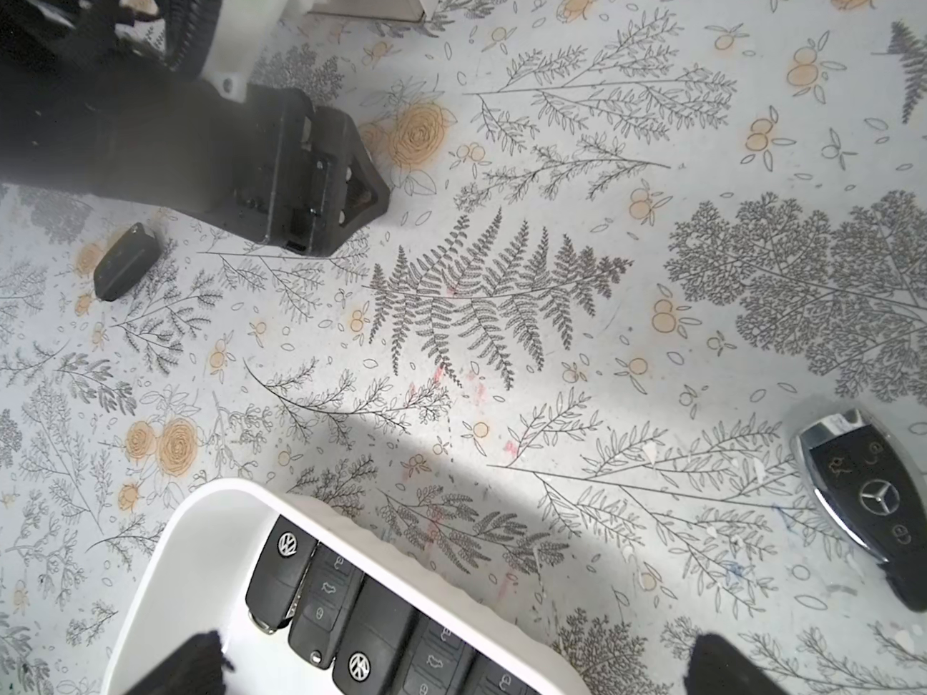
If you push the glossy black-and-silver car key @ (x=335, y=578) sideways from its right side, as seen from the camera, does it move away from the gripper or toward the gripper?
away from the gripper
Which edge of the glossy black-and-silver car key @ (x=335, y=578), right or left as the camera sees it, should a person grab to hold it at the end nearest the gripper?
right
